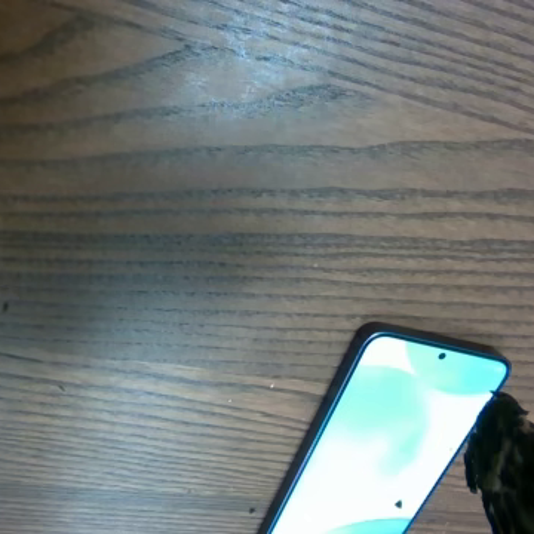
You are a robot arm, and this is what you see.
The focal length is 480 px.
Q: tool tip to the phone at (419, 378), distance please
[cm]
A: Looks like 14.8 cm.
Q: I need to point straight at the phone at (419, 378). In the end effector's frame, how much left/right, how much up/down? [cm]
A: It's 9.2 cm right and 6.4 cm down in the gripper's frame.
